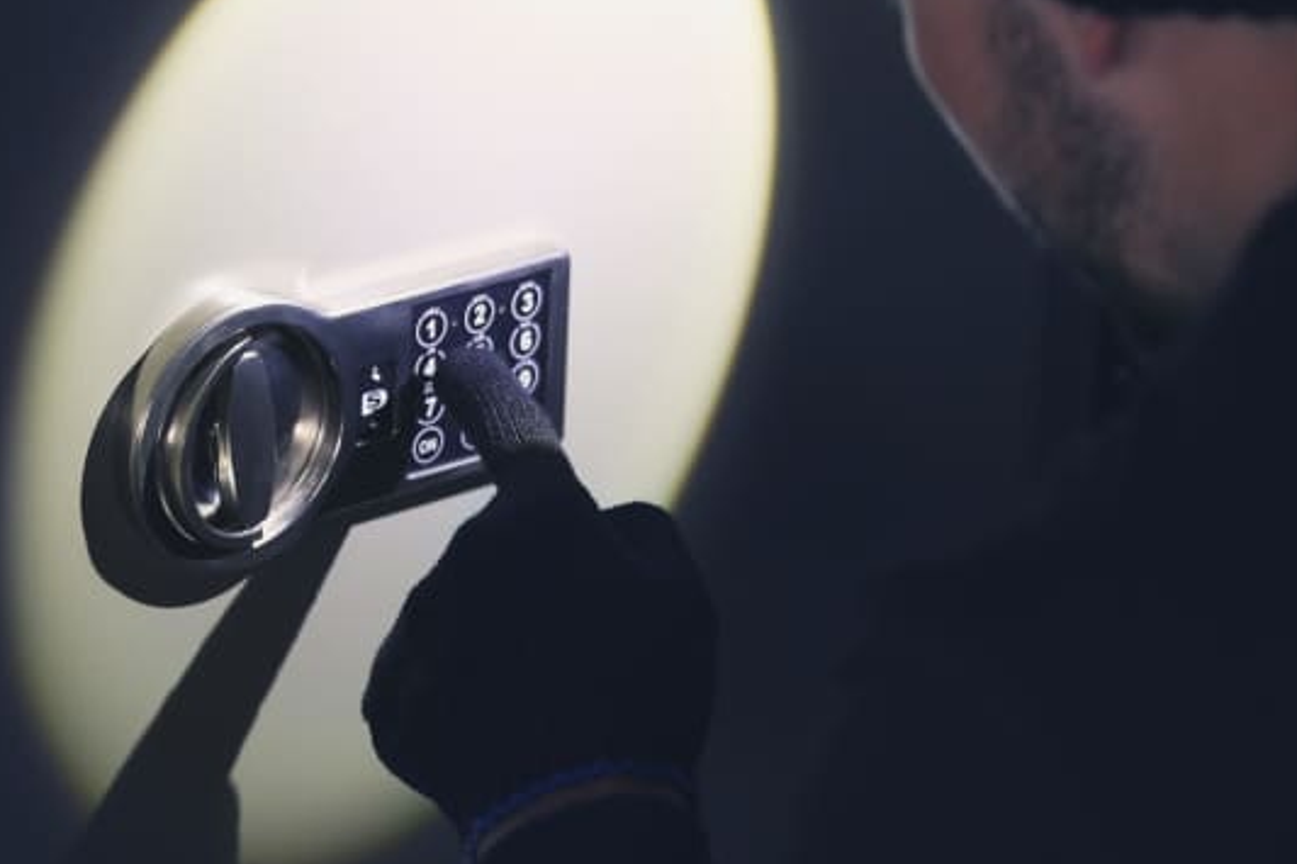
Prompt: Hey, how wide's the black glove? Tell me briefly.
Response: The black glove: about 0.11 meters.

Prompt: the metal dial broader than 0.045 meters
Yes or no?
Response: yes

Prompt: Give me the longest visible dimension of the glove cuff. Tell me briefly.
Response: It comes to about 0.08 meters.

